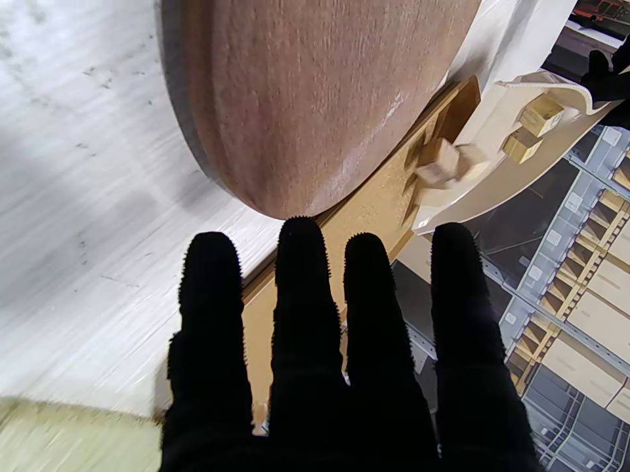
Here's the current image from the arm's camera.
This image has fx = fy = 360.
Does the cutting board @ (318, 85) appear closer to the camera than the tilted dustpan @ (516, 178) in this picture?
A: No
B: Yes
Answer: B: Yes
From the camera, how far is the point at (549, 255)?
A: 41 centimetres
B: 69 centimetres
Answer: B: 69 centimetres
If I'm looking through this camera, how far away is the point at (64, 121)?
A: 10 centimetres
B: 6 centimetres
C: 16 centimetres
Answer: A: 10 centimetres
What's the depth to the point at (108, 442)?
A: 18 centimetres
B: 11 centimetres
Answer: A: 18 centimetres
